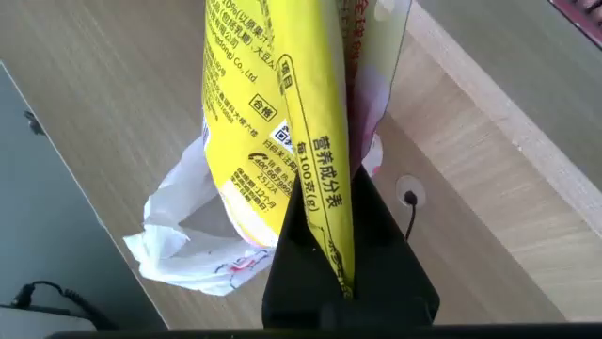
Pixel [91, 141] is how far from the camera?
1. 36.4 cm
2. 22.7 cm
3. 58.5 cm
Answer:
1.
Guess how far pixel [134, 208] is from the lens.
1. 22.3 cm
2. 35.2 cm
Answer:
2.
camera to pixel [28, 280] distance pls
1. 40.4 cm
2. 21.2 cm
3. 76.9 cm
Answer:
3.
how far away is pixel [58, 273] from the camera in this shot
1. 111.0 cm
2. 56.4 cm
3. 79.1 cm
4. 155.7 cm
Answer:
3.
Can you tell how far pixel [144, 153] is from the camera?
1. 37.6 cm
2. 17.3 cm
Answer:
1.
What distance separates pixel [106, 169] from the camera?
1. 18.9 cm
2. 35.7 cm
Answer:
2.
